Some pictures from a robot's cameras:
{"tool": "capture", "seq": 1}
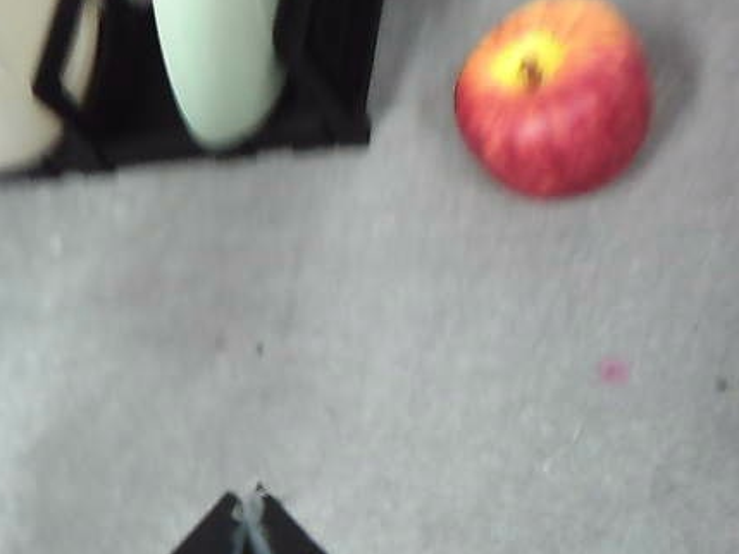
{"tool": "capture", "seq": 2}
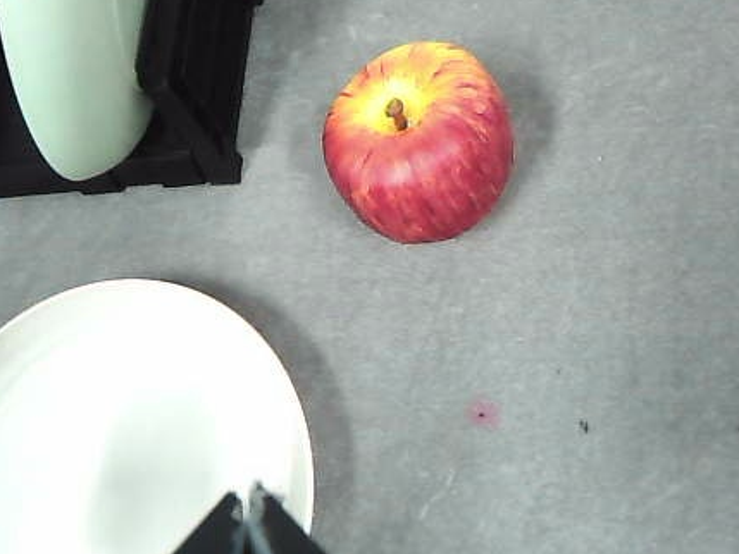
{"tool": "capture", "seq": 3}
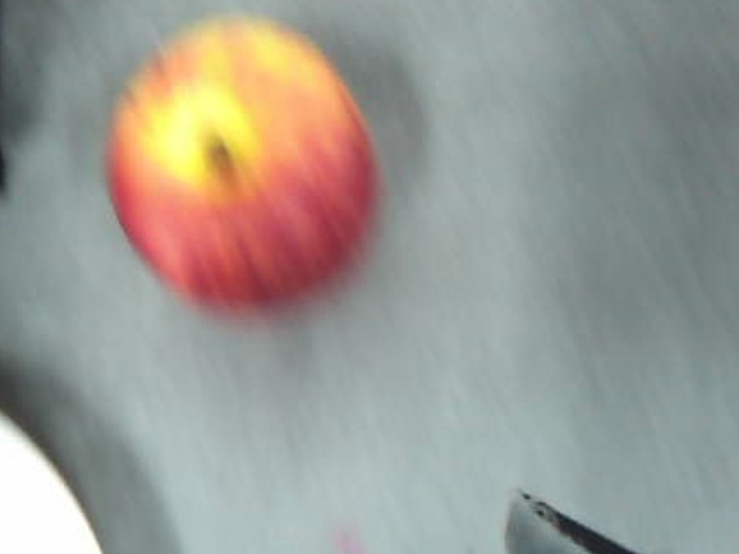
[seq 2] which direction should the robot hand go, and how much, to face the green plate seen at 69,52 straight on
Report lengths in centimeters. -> 6.4 cm left, 7.4 cm up
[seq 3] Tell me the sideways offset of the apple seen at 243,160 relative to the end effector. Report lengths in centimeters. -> 0.3 cm left
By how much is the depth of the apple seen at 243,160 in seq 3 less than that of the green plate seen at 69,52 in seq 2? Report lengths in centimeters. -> 7.6 cm
